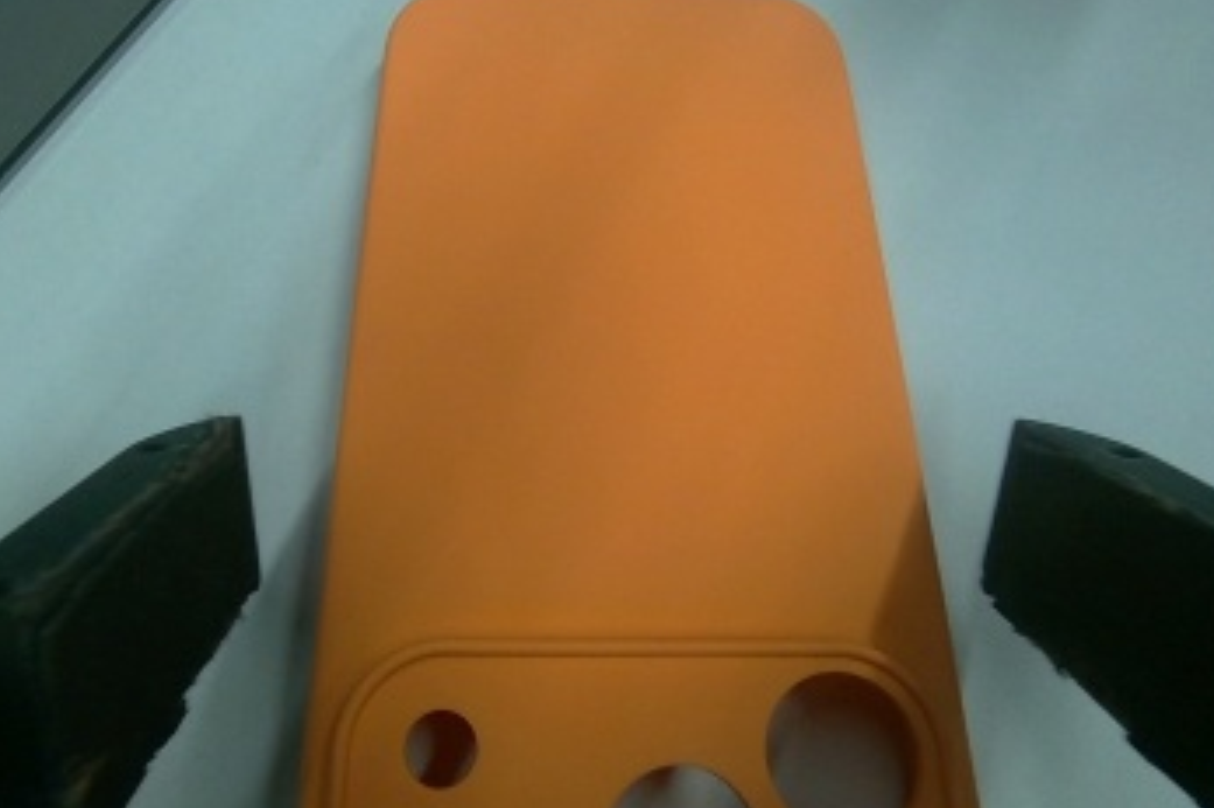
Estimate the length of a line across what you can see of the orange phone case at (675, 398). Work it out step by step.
True size: about 7.3 cm
Edge pixels: (348, 398), (904, 398)
Size in pixels = 904 - 348 = 556 px
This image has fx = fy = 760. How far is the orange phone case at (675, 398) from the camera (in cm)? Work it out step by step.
Distance from the camera = focal length * true size / size in pixels = 760 * 7.3 / 556 = 10.0 cm
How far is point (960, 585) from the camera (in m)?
0.10
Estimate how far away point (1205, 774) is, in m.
0.06
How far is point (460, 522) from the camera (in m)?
0.09
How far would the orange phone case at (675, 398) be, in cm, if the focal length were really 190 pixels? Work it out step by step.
Distance from the camera = focal length * true size / size in pixels = 190 * 7.3 / 556 = 2.5 cm
